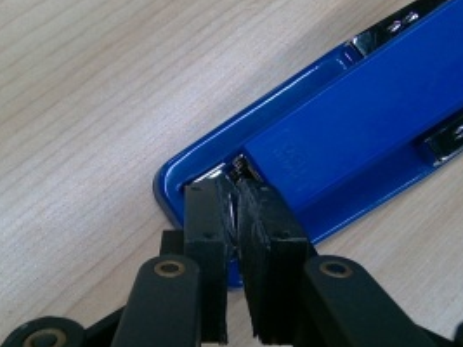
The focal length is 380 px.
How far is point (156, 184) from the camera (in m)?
0.130
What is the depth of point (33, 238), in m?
0.127
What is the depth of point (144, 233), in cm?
12.9
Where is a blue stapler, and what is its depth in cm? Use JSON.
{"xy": [406, 94], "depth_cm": 11.6}
